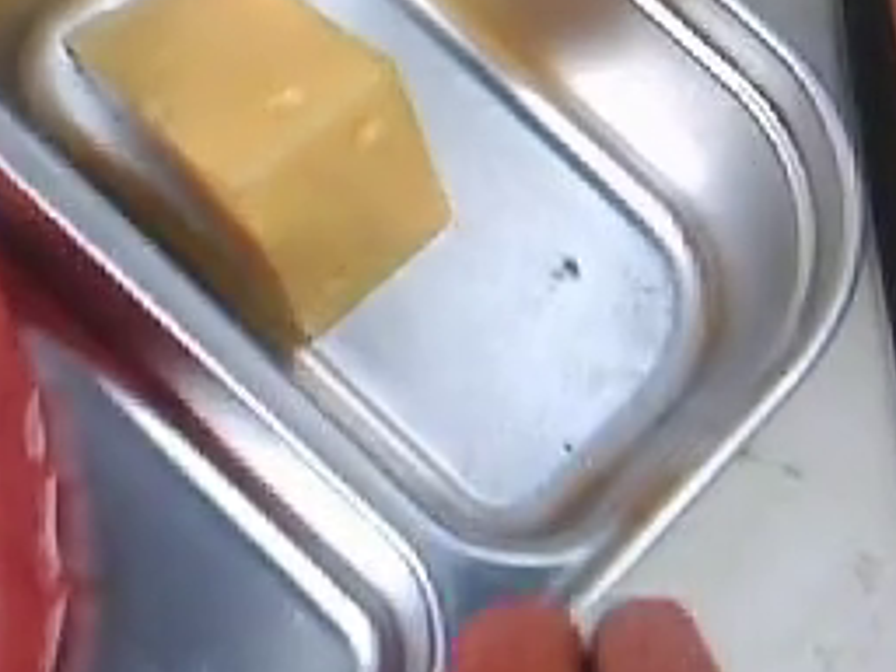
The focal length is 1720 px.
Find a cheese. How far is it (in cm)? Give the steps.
Position in the image: (285, 127)
Opposite edges: (188, 188), (381, 56)
Span in pixels = √((381 − 188)² + (188 − 56)²) = 234 px
Real span ≈ 3.6 cm
Distance = focal length × real span / span in pixels = 1720 × 3.6 / 234 = 26.5 cm
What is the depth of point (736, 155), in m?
0.276
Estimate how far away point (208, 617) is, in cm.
28.2
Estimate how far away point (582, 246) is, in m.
0.306
